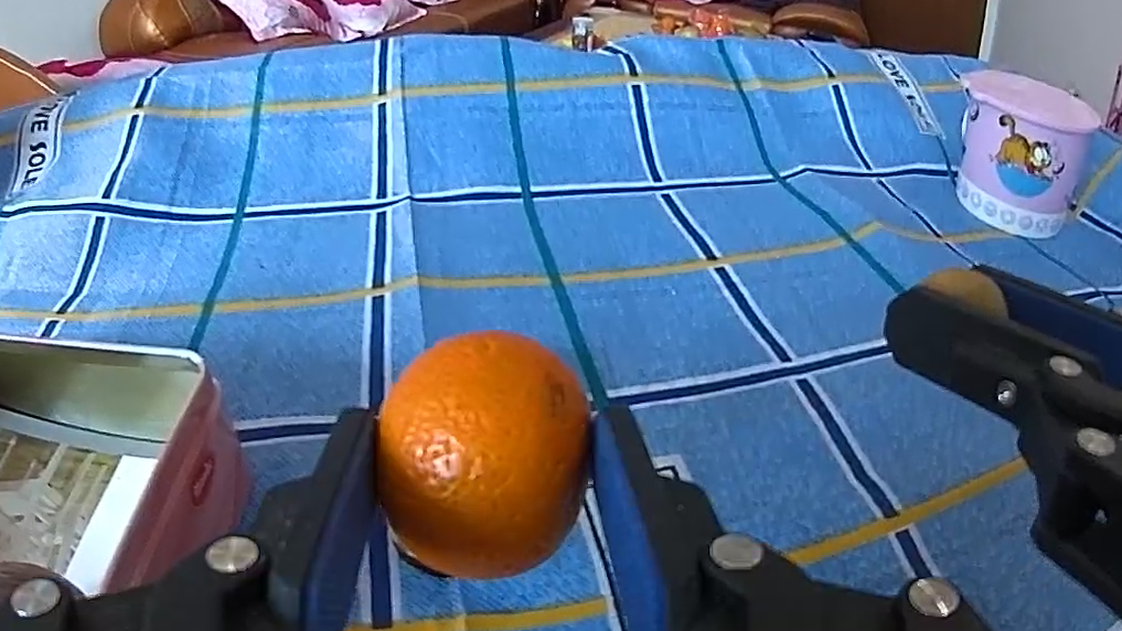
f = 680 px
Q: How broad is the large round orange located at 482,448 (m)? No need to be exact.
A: 0.03 m wide.
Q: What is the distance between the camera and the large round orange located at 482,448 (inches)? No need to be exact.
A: I'd estimate 4 in.
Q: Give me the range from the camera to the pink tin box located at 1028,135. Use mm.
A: Somewhere near 300 mm.
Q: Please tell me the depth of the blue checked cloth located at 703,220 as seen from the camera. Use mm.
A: Approximately 340 mm.
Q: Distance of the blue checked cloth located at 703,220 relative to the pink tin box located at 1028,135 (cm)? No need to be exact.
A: About 22 cm, straight-line.
